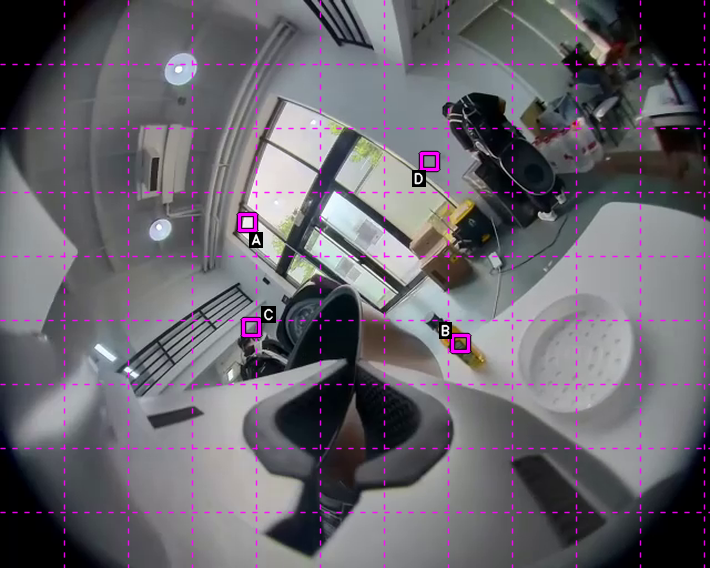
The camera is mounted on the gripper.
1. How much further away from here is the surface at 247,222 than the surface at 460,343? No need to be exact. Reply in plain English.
The extra depth of the surface at 247,222 over the surface at 460,343 is 337 centimetres.
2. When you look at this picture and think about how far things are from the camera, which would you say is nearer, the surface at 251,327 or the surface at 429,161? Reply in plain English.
Of the surface at 251,327 and the surface at 429,161, the camera is closer to the surface at 429,161.
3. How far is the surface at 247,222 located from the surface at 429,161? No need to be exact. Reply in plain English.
The segment joining the surface at 247,222 and the surface at 429,161 has a length of 417 centimetres.
